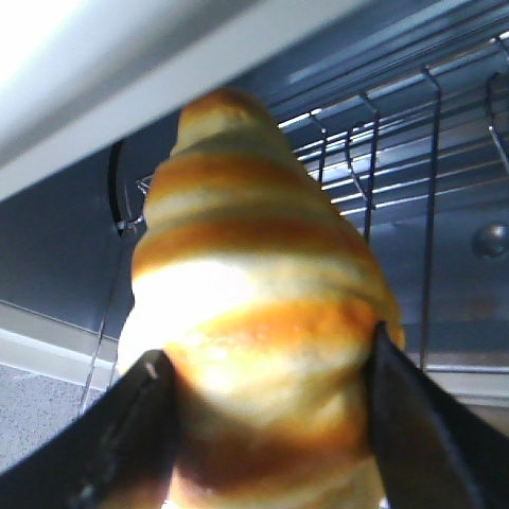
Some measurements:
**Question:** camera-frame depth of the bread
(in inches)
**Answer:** 3.9

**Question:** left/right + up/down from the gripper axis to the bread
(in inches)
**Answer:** left: 0.1 / up: 1.0

